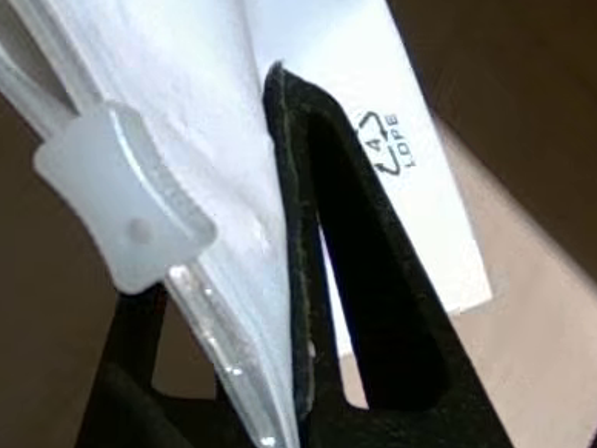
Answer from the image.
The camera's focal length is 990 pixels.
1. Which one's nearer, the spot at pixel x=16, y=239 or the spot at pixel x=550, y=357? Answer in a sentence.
Comparing the spot at pixel x=16, y=239 with the spot at pixel x=550, y=357, the nearer to the camera is the spot at pixel x=16, y=239.
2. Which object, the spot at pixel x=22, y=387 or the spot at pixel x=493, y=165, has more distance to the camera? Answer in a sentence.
Depth comparison of the spot at pixel x=22, y=387 and the spot at pixel x=493, y=165: the farther is the spot at pixel x=493, y=165.
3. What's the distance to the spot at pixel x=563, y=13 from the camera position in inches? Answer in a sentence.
Measured from the camera, the spot at pixel x=563, y=13 is 10.4 inches away.
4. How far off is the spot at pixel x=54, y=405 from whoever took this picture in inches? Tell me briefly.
The spot at pixel x=54, y=405 sits 6.4 inches from the camera.
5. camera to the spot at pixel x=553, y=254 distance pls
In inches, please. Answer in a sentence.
The spot at pixel x=553, y=254 has a depth from the camera of 9.1 inches.
